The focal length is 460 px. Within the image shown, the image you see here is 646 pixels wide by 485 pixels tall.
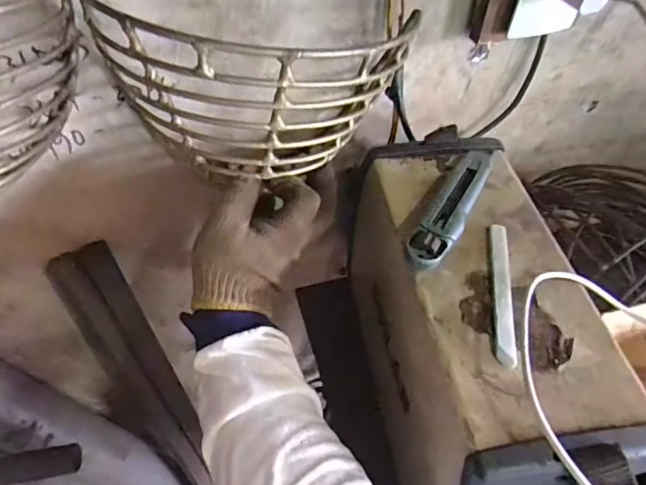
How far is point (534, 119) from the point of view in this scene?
0.559 meters

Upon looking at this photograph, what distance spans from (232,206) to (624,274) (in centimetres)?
41.9

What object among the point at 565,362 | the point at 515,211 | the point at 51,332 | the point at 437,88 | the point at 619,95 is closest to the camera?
the point at 565,362

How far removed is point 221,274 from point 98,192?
21.2cm

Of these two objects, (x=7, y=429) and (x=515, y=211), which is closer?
(x=515, y=211)

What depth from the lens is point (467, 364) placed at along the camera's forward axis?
1.019ft

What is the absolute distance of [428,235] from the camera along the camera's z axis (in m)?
0.343

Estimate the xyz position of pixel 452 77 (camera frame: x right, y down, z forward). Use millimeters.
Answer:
(136, -172, 487)

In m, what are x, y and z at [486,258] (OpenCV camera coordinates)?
(0.128, 0.012, 0.363)

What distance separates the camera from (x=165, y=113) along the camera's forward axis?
345 mm

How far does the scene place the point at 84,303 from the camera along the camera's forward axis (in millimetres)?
581

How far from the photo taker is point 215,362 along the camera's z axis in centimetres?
34.6

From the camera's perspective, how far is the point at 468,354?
0.315 meters

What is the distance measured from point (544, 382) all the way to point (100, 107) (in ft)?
1.362

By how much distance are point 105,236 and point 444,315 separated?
392 millimetres

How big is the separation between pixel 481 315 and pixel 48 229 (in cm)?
44.3

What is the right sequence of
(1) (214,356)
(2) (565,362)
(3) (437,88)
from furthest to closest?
(3) (437,88) → (1) (214,356) → (2) (565,362)

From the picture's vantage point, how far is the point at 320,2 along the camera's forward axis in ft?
1.288

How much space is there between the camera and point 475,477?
0.906 ft

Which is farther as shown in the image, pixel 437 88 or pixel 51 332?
pixel 51 332

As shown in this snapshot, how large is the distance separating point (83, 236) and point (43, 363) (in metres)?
0.276

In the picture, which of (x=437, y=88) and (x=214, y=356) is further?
(x=437, y=88)

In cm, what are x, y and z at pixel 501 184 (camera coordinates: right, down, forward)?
(15.9, -5.1, 41.4)
